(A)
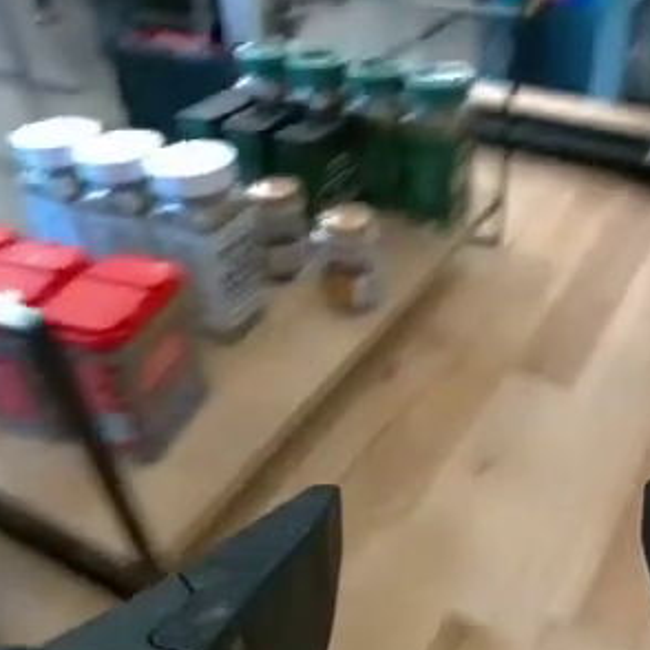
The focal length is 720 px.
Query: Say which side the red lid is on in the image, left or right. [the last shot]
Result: Left
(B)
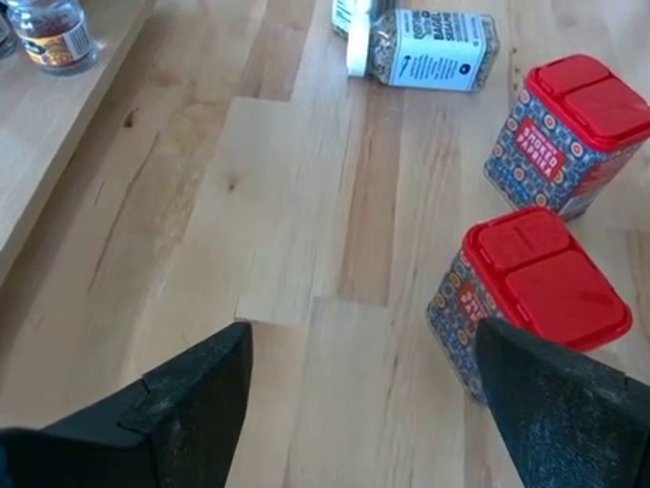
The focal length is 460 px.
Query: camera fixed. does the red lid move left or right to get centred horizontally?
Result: Left
